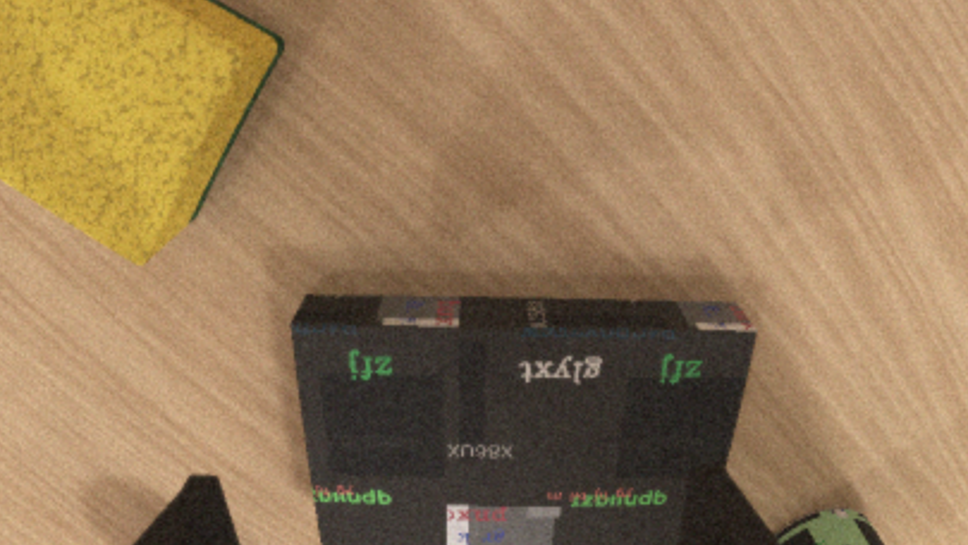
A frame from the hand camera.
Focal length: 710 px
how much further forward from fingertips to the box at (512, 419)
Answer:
7 centimetres
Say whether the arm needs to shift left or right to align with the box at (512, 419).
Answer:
right
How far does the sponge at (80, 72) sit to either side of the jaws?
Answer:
left: 8 centimetres
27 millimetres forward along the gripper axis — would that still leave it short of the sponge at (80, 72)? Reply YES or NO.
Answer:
YES
